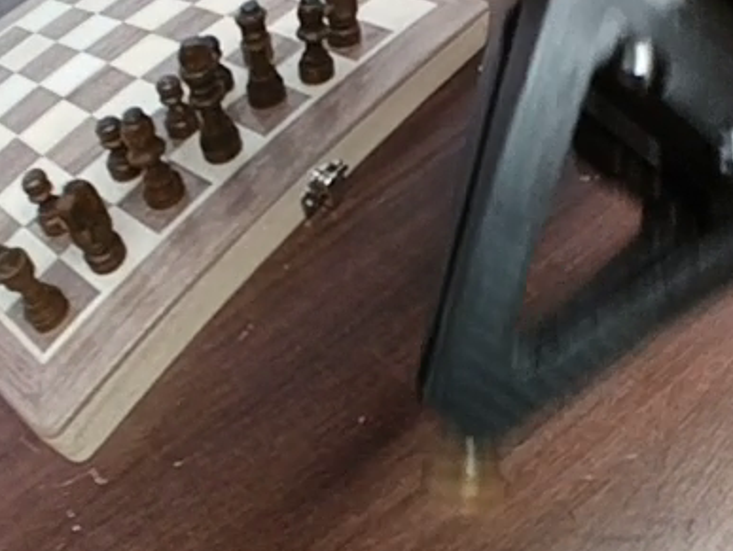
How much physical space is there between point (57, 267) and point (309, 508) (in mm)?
131

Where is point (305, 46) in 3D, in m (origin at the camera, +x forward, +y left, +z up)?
(0.270, 0.028, 0.101)

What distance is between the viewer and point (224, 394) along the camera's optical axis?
22.0 cm

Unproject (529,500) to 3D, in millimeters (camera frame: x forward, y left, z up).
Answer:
(188, -50, -71)

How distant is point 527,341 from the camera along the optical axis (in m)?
0.103

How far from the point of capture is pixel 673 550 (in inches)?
6.74

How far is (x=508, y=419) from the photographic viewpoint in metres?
0.103

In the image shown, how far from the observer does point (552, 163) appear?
0.094 m

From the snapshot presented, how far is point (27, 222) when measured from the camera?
0.802 ft

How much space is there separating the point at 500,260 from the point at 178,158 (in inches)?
7.61

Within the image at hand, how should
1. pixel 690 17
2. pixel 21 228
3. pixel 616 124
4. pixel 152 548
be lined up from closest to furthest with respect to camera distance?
pixel 690 17 < pixel 616 124 < pixel 152 548 < pixel 21 228

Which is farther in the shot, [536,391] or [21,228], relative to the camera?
[21,228]

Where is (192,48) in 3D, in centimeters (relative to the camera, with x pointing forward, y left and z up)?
(21.4, 6.4, 8.1)

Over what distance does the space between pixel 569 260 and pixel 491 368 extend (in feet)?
0.501

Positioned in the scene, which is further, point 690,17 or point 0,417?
point 0,417

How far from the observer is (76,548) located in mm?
190

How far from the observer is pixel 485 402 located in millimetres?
102

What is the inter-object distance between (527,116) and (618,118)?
0.027 m

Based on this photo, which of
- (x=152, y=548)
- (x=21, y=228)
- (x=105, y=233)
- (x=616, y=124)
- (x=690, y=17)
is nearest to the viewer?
(x=690, y=17)

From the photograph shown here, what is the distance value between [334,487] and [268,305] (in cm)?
7.6

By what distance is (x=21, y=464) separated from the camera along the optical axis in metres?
0.210

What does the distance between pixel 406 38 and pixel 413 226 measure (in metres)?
0.102

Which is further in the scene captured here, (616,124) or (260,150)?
(260,150)
